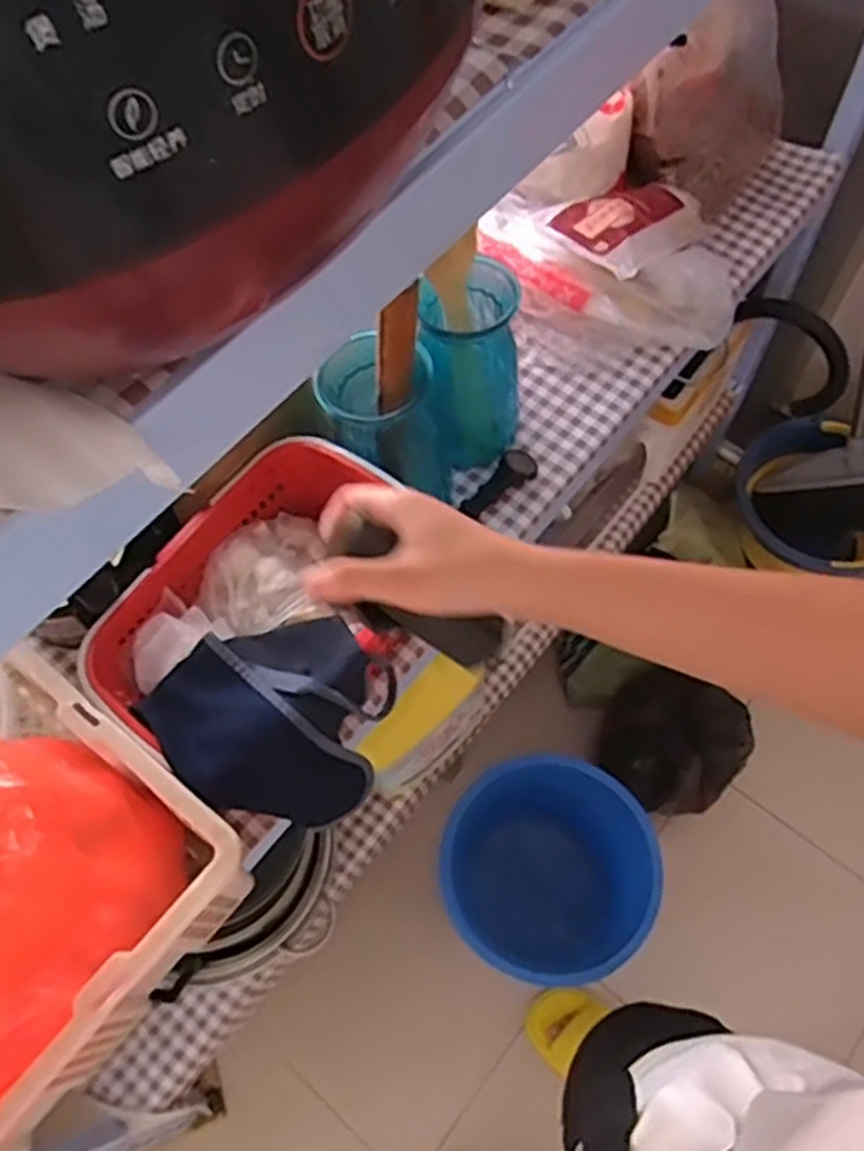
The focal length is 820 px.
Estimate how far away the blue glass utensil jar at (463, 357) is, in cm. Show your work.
Edge pixels: (477, 254), (476, 469)
Actual span ~ 20.9 cm
Span in the image = sqrt((477 - 476)**2 + (469 - 254)**2) = 215 px
Distance = focal length * actual span / span in the image = 820 * 20.9 / 215 = 79.7 cm
